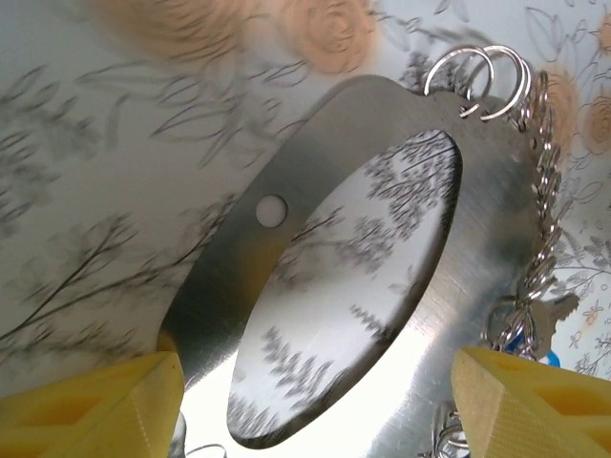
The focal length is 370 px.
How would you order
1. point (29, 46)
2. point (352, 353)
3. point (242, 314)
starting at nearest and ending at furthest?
point (29, 46) → point (242, 314) → point (352, 353)

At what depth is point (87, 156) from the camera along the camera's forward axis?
8.0 cm

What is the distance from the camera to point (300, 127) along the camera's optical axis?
0.334ft

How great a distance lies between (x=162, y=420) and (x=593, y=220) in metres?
0.20

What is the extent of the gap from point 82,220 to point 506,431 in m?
0.10

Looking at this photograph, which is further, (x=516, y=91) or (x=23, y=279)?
(x=516, y=91)

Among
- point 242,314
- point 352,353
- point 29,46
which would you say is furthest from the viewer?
point 352,353

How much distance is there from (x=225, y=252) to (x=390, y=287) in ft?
0.19

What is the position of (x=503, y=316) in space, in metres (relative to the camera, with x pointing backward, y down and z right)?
(-0.152, 0.036, 0.080)

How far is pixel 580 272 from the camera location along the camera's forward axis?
0.18 metres

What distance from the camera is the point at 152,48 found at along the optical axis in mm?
82

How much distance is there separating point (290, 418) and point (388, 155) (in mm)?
88

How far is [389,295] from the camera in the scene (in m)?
0.13

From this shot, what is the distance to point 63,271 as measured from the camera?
0.266ft

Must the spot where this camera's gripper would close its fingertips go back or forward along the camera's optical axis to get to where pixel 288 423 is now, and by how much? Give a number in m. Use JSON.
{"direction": "forward", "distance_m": 0.021}

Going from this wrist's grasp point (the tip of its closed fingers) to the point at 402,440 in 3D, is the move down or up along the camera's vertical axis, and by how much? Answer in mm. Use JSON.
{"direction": "down", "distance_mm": 45}

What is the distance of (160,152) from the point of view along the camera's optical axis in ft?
0.28

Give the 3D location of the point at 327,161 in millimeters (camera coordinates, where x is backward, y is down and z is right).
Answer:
(-107, -20, 6)

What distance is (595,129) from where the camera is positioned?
169mm

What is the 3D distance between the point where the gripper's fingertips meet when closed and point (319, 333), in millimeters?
21

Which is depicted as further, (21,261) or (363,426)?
(363,426)

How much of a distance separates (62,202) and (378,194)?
8.4 centimetres

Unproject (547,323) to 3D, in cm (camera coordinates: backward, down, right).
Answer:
(-16.9, 4.3, 10.9)

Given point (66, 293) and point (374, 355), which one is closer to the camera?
point (66, 293)

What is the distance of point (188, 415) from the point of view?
99 millimetres

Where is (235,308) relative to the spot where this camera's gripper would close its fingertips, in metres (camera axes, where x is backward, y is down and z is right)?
(-0.006, -0.013, -0.022)
